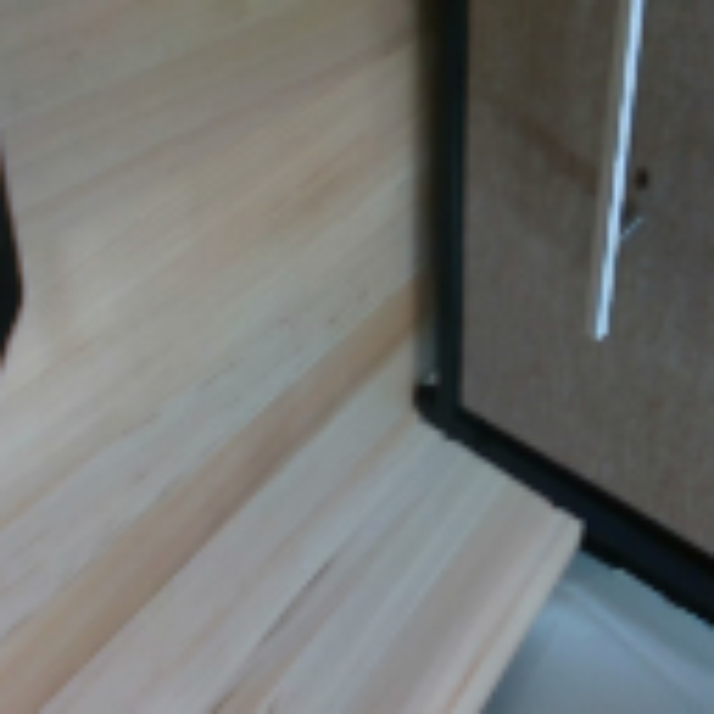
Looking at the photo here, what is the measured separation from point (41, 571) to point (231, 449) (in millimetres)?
92

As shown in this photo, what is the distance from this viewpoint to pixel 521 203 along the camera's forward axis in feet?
1.188

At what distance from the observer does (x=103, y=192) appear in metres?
0.254

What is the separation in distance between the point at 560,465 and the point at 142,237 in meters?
0.251

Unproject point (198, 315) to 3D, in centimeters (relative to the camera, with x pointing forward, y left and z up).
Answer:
(29.9, 6.9, 1.3)

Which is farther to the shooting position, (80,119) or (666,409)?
(666,409)

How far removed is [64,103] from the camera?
9.31 inches

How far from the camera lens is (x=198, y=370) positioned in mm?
306

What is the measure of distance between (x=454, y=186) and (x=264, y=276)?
0.120 m

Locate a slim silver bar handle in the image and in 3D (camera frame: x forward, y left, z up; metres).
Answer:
(616, 170), at (0.308, -0.115, 0.062)

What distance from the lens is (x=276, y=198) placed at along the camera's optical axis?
0.318 meters

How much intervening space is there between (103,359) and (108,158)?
2.28 inches

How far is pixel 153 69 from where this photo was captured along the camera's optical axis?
0.258 m

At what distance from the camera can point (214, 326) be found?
1.009 feet

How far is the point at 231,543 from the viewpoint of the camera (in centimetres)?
34.8

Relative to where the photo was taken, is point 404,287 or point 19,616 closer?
point 19,616

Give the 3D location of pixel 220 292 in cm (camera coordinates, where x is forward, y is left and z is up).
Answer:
(30.5, 6.1, 2.1)
